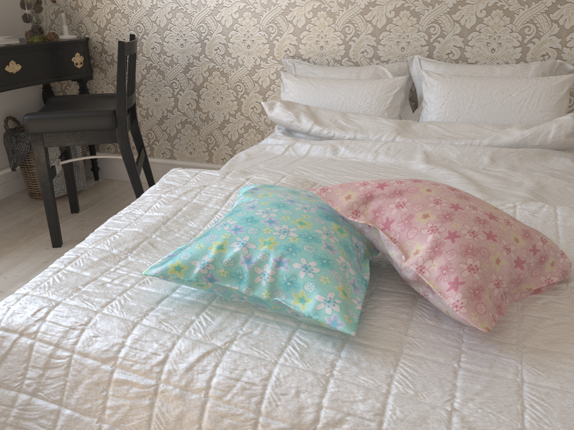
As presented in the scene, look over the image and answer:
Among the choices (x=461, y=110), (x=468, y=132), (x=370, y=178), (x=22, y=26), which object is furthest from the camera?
(x=22, y=26)

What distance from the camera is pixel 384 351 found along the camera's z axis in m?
0.75

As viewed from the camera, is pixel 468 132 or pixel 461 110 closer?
pixel 468 132

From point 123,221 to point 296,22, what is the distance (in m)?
1.47

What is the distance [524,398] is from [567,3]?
70.6 inches

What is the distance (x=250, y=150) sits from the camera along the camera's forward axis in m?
1.75

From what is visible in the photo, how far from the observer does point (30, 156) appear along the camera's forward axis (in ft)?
8.31

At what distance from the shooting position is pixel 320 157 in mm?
1693

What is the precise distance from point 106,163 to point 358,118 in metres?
1.71

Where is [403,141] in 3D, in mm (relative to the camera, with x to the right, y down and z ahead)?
(407, -256, 1712)

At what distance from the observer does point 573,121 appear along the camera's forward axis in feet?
5.12

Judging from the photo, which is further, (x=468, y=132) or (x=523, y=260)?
(x=468, y=132)

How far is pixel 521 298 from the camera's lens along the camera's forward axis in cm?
87

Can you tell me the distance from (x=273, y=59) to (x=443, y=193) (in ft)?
5.46

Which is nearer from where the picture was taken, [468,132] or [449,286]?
[449,286]

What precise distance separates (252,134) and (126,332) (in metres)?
1.83

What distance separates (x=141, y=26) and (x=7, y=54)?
66cm

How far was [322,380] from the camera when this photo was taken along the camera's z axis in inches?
28.0

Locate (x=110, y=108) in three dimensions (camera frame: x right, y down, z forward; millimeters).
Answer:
(-755, -456, 2089)

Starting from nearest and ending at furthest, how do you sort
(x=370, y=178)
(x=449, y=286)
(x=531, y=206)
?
(x=449, y=286) → (x=531, y=206) → (x=370, y=178)

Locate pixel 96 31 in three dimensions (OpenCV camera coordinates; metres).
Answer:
(-1.03, -0.99, 2.60)

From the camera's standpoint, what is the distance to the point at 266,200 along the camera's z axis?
36.8 inches

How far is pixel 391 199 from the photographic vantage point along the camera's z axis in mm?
870
